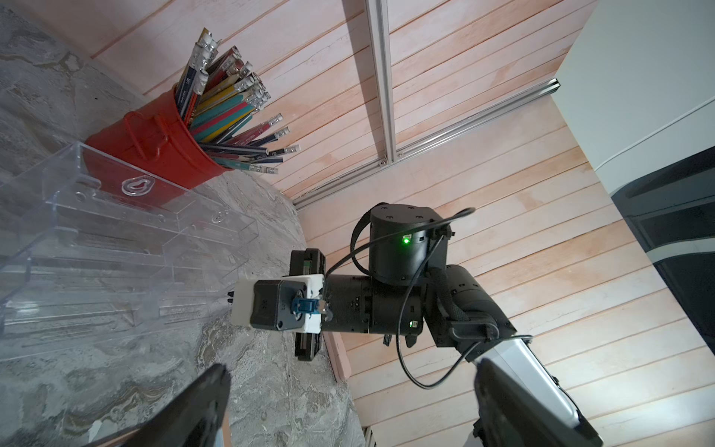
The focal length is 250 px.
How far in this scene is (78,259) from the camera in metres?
0.222

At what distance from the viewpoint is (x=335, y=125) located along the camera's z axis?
26.08 inches

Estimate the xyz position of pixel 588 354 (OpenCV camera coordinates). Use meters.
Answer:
(0.676, 0.326, 0.706)

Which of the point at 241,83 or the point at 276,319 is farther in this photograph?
the point at 241,83

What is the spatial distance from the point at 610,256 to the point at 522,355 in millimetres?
736

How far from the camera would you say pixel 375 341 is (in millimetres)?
826

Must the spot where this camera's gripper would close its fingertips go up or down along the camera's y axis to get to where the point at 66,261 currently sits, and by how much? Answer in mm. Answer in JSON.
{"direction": "up", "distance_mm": 26}

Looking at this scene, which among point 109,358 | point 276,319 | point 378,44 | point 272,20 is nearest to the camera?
point 276,319

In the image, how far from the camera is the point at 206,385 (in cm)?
8.0

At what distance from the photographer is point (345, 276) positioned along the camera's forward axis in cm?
27.0

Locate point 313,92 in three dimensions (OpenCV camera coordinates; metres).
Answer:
(-0.079, -0.277, 0.538)

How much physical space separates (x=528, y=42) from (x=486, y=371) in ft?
2.793

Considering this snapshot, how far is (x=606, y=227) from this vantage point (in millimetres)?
755

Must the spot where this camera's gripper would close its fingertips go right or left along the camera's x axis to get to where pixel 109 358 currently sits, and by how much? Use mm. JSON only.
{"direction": "left", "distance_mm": 208}

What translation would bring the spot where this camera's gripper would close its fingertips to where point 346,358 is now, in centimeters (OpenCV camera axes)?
(-0.9, 28.3, 60.7)

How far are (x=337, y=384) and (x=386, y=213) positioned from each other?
0.583m

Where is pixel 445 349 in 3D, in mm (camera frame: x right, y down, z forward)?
(301, 349, 784)

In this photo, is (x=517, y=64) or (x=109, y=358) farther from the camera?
(x=517, y=64)

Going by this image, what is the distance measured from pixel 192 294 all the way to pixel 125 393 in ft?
0.394

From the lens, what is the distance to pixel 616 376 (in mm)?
682

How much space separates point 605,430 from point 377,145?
0.972 meters

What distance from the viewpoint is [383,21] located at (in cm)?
40.3

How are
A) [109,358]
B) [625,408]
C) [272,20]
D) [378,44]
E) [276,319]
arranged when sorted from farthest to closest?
[625,408] → [378,44] → [272,20] → [109,358] → [276,319]

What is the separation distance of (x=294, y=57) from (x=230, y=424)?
0.539 metres

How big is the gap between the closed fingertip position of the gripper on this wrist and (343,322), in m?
0.166

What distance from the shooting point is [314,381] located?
21.69 inches

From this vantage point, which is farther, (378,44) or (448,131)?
(448,131)
